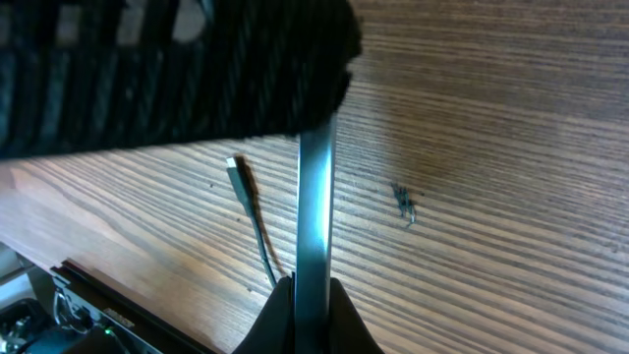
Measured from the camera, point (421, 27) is 12.6 cm away.
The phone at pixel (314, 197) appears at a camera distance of 6.2 cm.
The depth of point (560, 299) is 13.8 cm.
